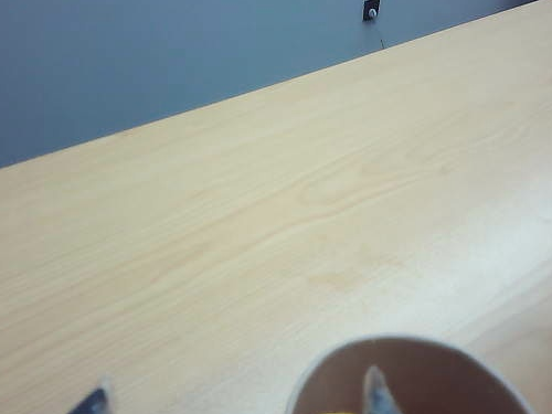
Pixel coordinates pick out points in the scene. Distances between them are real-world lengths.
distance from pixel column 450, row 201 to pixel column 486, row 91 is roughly 22.6 centimeters
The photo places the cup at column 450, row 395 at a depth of 16.8 centimeters.
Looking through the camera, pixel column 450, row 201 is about 38.5 centimeters away.
